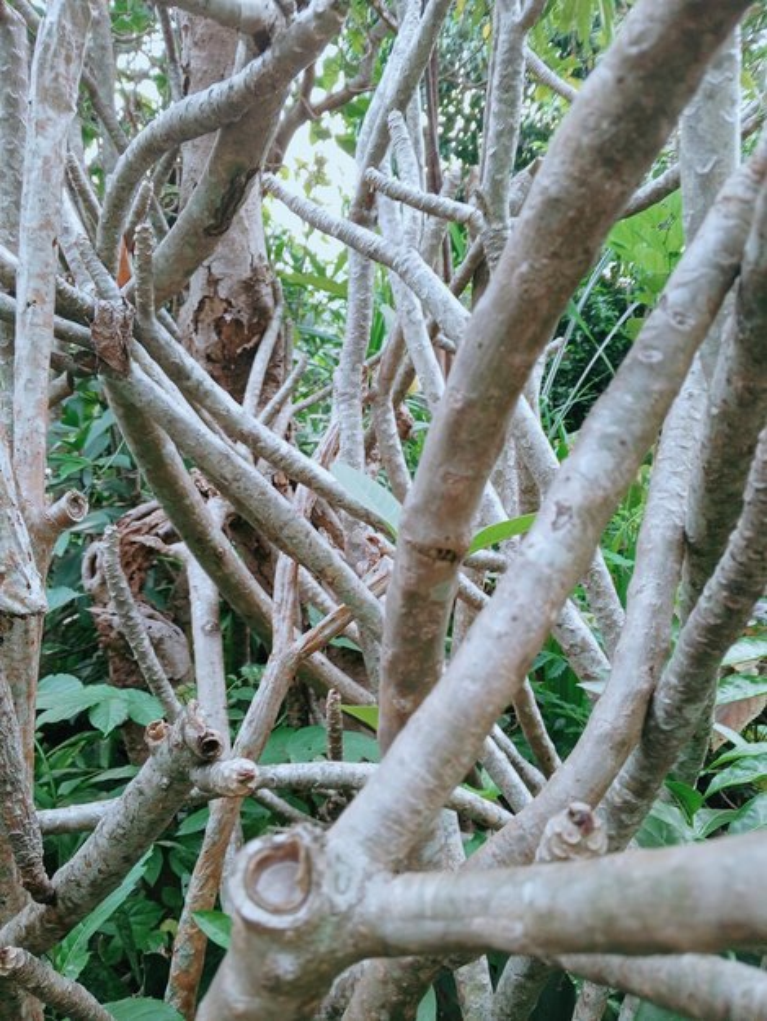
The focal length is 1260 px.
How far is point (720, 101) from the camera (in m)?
0.81
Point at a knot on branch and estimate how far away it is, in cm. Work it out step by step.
Position in the image: (573, 835)
Opposite edges: (536, 855), (601, 822)
Span in pixels = √((601 - 536)² + (855 - 822)²) = 73 px
Real span ≈ 3.5 cm
Distance = focal length · real span / span in pixels = 1260 · 3.5 / 73 = 60.4 cm
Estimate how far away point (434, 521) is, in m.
0.63
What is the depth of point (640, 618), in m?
0.80
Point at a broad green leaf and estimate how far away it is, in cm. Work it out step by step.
Position in the image: (95, 922)
Opposite edges: (59, 971), (150, 852)
Span in pixels = √((150 - 59)² + (971 - 852)²) = 150 px
Real span ≈ 12.7 cm
Distance = focal length · real span / span in pixels = 1260 · 12.7 / 150 = 106.7 cm
